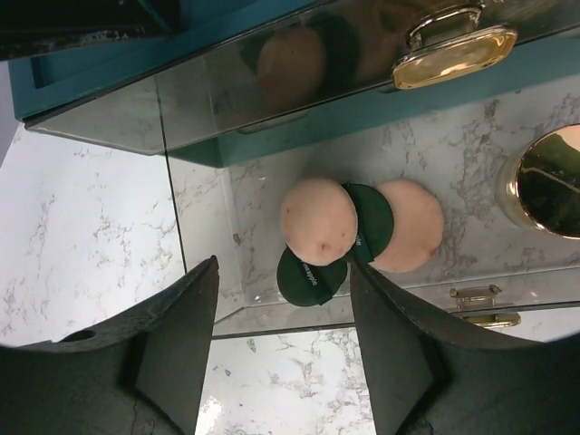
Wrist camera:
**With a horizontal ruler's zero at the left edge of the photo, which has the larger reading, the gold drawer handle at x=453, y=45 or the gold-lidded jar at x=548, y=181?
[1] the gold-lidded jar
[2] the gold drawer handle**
1

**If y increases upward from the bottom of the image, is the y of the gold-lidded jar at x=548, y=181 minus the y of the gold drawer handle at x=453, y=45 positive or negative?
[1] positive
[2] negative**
2

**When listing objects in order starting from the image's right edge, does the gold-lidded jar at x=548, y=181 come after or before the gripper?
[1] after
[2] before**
2

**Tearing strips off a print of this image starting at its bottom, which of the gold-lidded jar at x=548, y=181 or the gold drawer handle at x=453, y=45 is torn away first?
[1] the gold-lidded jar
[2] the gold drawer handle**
1

